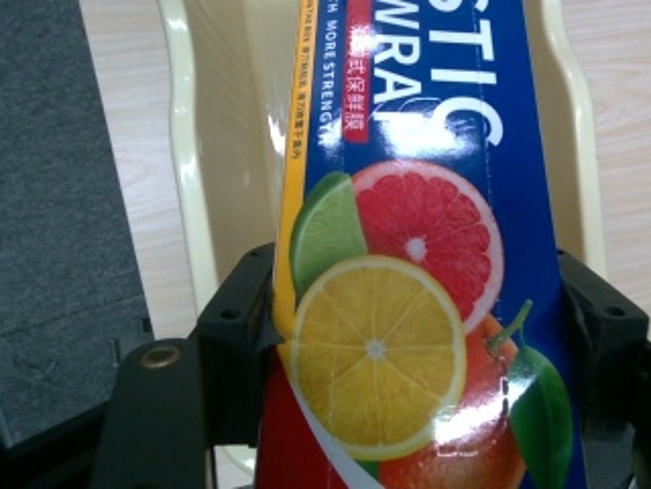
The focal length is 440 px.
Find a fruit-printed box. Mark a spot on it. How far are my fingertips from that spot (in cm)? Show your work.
Where the fingertips would meet: at (397, 274), depth: about 11.4 cm
Fruit-printed box: at (418, 392), depth: about 7.5 cm
Forward = object depth - fingertip depth = 7.5 - 11.4 = -3.9 cm
Right of the fingertips: about 0.0 cm
Down from the fingertips: about 1.8 cm
Straight-line distance = sqrt(forward^2 + right^2 + down^2) = sqrt((-3.9)^2 + 0.0^2 + 1.8^2) = 4.3 cm
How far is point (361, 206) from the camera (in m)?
0.085
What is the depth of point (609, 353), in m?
0.073
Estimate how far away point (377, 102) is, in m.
0.092
